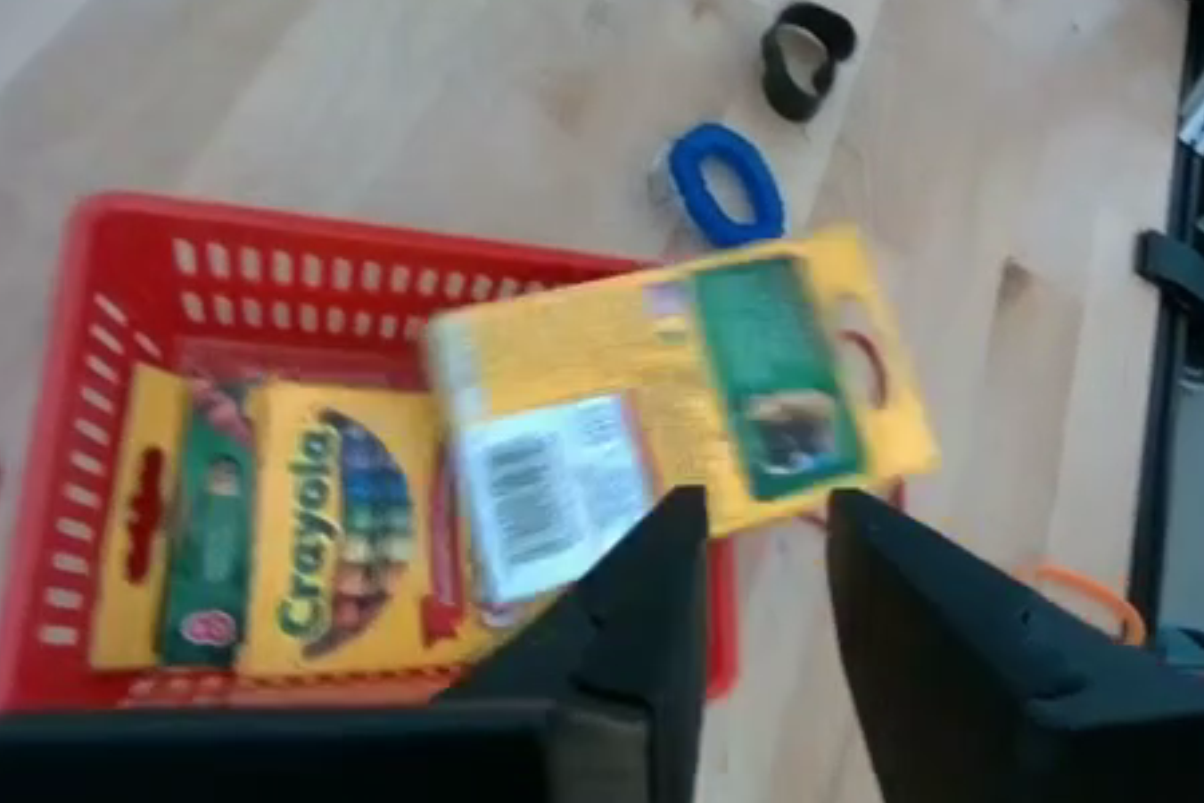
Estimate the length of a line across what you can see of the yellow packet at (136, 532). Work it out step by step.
True size ≈ 6.9 cm
Endpoints: (120, 668), (157, 368)
Size in pixels = √((157 - 120)² + (668 - 368)²) = 302 px
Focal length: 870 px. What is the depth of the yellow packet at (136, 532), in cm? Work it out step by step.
Distance = focal length × true size / size in pixels = 870 × 6.9 / 302 = 19.9 cm
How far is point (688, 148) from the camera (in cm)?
30.9
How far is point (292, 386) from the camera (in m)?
0.22
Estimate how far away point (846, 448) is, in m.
0.22
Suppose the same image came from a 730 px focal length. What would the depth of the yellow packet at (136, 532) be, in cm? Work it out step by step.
Distance = focal length × true size / size in pixels = 730 × 6.9 / 302 = 16.7 cm
